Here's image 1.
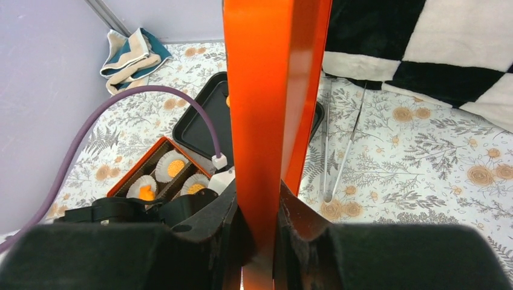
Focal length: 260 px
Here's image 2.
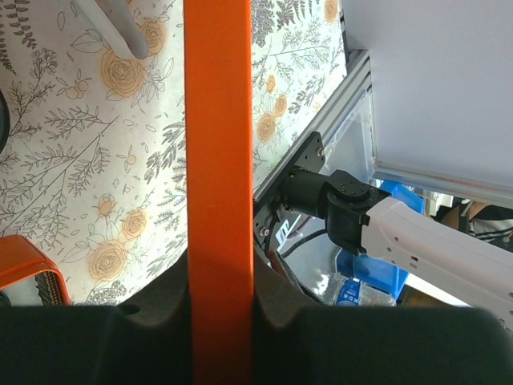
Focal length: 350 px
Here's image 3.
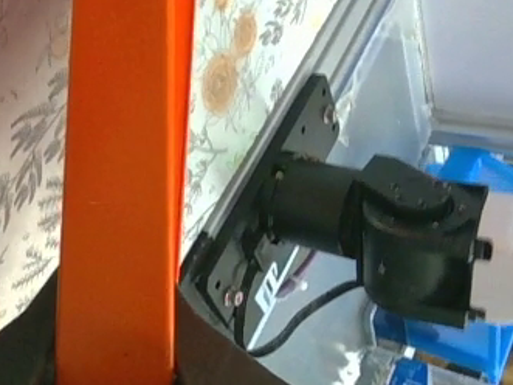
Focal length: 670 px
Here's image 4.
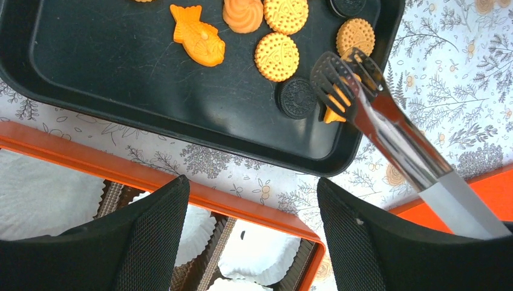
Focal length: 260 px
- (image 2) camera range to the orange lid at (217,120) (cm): 10.0
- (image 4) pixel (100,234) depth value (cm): 7.0
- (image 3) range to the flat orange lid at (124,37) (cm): 9.7
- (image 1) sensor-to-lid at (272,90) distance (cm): 6.9
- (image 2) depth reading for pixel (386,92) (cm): 69.8
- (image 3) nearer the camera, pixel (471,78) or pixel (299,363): pixel (299,363)
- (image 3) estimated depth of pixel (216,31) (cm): 41.1
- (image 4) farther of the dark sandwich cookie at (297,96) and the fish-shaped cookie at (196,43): dark sandwich cookie
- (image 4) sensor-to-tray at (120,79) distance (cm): 23.7
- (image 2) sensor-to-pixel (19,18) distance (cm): 21.4
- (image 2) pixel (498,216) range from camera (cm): 139.8
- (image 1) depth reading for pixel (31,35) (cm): 66.9
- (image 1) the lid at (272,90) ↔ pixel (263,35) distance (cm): 1.4
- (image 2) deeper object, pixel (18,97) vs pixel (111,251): pixel (111,251)
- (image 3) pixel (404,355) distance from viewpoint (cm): 82.0
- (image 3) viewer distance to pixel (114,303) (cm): 8.8
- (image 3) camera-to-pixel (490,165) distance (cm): 82.9
